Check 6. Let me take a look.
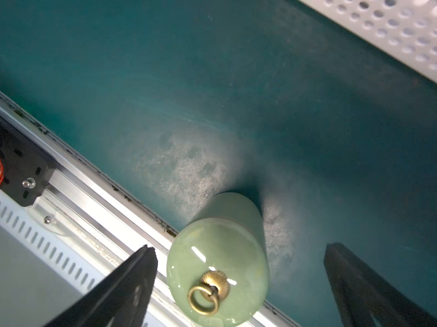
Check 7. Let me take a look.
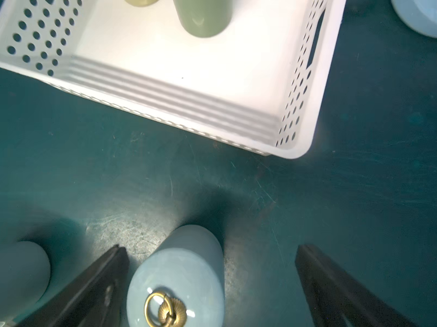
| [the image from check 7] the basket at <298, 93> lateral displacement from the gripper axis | 94 mm to the right |
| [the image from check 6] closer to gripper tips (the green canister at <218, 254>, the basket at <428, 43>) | The green canister |
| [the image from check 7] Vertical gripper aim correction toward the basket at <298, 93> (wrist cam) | Up |
